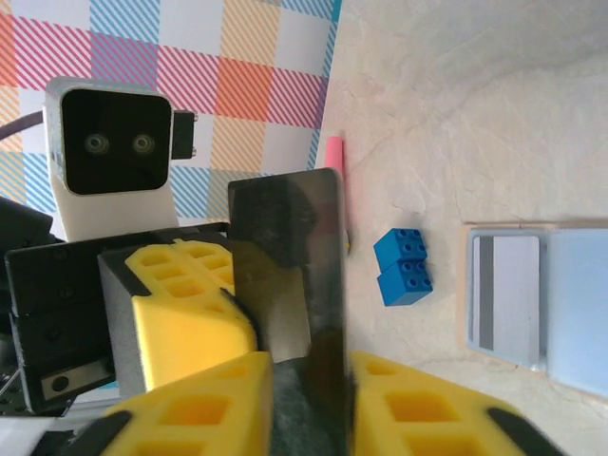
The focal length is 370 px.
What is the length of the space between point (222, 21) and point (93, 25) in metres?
0.18

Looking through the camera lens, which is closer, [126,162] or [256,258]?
[256,258]

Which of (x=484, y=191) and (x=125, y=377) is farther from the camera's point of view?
(x=484, y=191)

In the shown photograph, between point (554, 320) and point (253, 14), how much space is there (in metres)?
0.56

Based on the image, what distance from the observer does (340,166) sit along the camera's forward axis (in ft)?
1.70

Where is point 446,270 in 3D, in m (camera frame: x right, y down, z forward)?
(0.133, 0.037, 0.339)

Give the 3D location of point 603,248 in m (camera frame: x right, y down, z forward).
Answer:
(0.174, 0.011, 0.211)

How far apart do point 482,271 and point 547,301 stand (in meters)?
0.06

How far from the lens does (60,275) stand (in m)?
0.14

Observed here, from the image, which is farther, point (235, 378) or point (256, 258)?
point (256, 258)

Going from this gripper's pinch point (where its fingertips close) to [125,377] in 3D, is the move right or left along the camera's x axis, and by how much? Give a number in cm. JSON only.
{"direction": "left", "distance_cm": 6.3}

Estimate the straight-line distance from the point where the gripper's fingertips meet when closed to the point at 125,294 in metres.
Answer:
0.06

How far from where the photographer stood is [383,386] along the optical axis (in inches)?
2.77

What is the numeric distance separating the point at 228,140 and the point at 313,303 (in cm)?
57.3

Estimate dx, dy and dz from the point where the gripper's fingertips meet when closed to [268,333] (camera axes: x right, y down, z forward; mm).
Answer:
(-10, -7, 6)

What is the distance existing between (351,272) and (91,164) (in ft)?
1.27

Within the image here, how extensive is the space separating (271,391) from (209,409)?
1.8 cm

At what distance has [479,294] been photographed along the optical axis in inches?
11.46

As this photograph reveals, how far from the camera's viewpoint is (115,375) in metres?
0.16

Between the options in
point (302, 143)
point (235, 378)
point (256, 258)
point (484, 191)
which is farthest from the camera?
point (302, 143)

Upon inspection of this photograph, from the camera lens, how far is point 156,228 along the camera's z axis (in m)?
0.17

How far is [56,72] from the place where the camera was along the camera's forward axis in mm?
508

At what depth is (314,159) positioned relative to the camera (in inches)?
26.90

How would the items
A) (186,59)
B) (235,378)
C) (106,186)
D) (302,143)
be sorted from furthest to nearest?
(302,143) > (186,59) > (106,186) > (235,378)

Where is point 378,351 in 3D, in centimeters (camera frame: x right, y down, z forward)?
(9.2, 14.2, 43.5)

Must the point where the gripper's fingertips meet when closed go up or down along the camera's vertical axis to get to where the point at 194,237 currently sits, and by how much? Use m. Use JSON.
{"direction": "up", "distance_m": 0.032}

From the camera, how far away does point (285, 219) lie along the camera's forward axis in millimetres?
88
